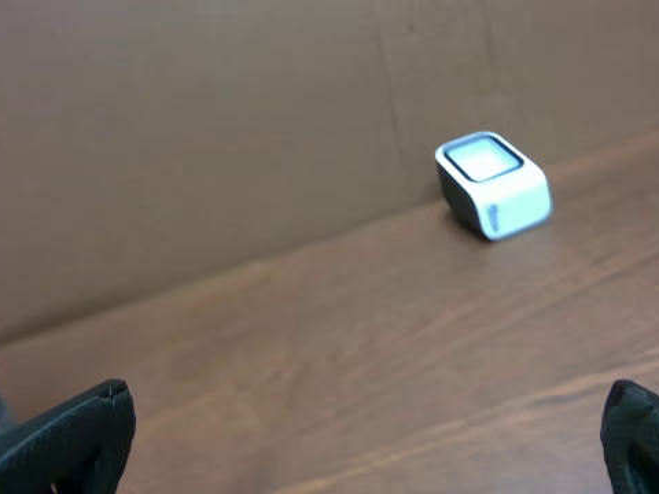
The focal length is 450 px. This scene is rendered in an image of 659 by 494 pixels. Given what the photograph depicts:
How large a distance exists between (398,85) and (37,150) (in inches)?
18.36

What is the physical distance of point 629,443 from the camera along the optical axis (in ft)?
0.244

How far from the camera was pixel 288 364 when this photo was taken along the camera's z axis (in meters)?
0.418

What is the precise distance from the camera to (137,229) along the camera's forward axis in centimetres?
63.1

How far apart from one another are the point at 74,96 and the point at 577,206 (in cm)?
62.0

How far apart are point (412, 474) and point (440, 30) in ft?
1.703

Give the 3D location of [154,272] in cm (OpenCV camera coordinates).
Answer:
(-25.0, 3.6, 65.7)

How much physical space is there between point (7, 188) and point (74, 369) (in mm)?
257

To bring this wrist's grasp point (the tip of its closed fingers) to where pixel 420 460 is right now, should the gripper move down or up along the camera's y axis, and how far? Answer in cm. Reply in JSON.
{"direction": "down", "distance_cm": 10.5}

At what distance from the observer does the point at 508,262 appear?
45.1 cm

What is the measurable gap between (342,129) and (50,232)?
1.367 feet

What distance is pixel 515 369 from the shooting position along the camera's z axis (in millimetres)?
325

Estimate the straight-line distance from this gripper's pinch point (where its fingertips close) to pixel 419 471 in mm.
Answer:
220

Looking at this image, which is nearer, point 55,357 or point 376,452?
point 376,452

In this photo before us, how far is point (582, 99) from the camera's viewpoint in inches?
24.25

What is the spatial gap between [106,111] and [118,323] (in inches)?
10.59

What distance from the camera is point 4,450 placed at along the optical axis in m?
0.065

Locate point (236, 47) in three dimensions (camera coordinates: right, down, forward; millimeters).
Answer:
(-113, -245, 554)

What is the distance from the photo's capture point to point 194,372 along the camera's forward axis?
45.2 centimetres

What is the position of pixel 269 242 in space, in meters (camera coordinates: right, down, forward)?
(-0.085, -0.007, 0.655)

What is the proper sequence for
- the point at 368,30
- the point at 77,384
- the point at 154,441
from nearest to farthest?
the point at 154,441 → the point at 77,384 → the point at 368,30

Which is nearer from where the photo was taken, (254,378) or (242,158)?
(254,378)

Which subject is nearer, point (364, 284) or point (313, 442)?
point (313, 442)

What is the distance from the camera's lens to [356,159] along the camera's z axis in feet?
2.033

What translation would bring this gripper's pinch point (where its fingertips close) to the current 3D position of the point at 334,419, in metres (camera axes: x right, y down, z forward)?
(-0.002, 0.098, 0.245)

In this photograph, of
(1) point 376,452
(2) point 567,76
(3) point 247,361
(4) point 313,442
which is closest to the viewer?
(1) point 376,452

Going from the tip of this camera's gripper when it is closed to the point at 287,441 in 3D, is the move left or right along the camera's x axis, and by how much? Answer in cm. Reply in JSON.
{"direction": "left", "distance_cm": 3.7}
